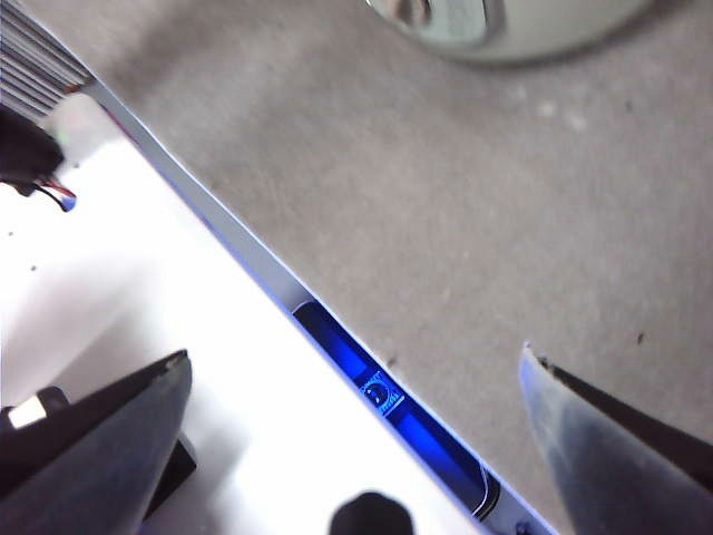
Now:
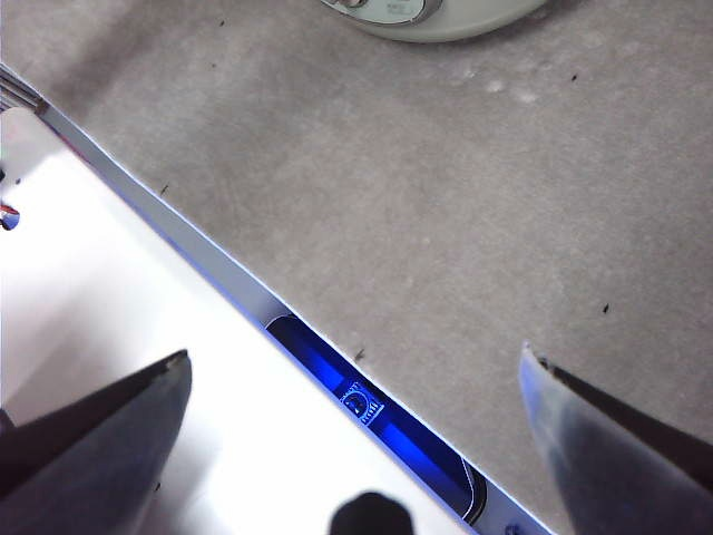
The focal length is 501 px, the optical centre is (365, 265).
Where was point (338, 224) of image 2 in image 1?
[380, 232]
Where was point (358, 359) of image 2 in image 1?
[390, 364]
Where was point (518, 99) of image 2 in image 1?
[570, 124]
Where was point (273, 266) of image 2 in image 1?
[315, 268]
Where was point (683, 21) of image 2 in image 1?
out of view
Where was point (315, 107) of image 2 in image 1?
[367, 116]
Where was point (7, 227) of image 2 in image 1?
[65, 209]
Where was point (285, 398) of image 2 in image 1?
[318, 396]
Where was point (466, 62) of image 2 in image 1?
[520, 85]
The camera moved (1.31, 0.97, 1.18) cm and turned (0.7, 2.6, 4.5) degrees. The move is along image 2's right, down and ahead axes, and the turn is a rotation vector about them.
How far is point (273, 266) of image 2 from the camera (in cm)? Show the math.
Same point in image 1: (315, 268)
Lens distortion: small
Corrected for the turn = (315, 268) rotated by (-0.7, -2.6, -4.5) degrees = (293, 279)
Disparity in x = 293 − 273 = 20 px
Pixels from centre = 293 − 365 = -72 px
Depth = (focal length × move right − pixels from centre × move ahead) / disparity = (501 × 1.31 − (-72) × 1.18) / 20 = (656.31 − (-84.96)) / 20 = 741.27 / 20 = 37.1 cm
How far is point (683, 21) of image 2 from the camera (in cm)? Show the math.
Same point in image 1: out of view, so can't triangulate
Depth by eye ≈ 34.4 cm
